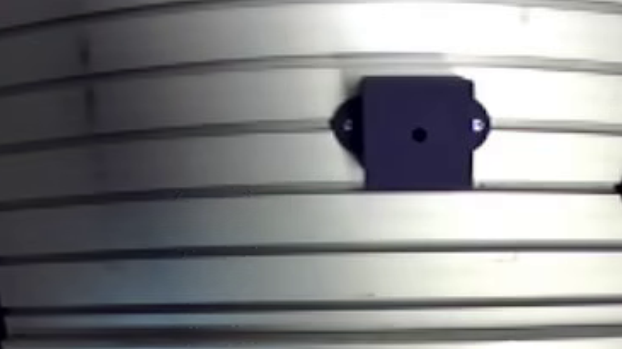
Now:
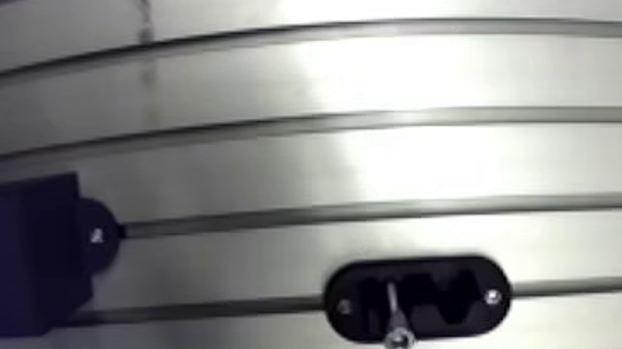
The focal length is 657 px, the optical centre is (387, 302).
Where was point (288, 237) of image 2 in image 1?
[604, 142]
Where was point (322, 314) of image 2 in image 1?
[618, 196]
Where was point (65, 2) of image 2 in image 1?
out of view
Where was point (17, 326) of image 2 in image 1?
[452, 180]
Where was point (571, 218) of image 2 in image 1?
out of view
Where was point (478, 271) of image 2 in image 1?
out of view
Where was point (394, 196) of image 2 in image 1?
out of view
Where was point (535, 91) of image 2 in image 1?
out of view
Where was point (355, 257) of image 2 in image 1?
out of view
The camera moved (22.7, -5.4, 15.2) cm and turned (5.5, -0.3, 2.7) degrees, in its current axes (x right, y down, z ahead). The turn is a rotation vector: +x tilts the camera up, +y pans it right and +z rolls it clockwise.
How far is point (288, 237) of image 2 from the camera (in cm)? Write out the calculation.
Match in image 1: (604, 142)
Lens distortion: too large to triangulate
Depth by eye ≈ 35.5 cm
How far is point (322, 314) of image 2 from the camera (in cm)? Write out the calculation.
Match in image 1: (618, 196)
Lens distortion: too large to triangulate
Depth by eye ≈ 36.9 cm
